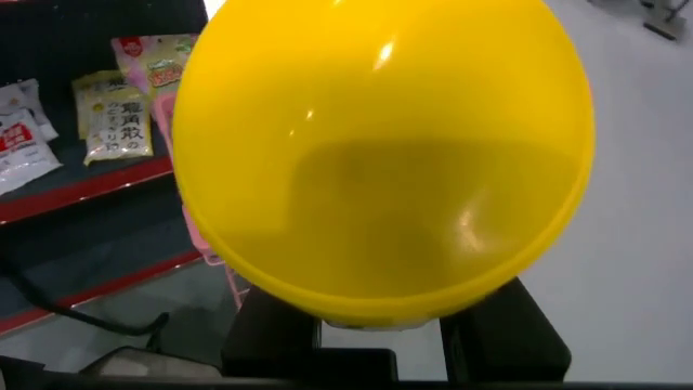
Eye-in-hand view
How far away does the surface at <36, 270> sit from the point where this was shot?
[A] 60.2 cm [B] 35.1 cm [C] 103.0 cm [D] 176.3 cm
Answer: [C] 103.0 cm
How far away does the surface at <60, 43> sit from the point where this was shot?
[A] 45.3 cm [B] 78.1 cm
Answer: [B] 78.1 cm
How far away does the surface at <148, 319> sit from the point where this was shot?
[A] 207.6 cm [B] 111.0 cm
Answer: [B] 111.0 cm
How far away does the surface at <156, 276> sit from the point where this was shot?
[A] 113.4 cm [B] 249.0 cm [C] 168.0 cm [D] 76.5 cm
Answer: [A] 113.4 cm
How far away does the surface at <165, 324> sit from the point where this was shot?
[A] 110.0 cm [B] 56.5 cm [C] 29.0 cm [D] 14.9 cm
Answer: [A] 110.0 cm
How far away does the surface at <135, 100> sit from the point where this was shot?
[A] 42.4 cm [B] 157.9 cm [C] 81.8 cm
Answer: [C] 81.8 cm
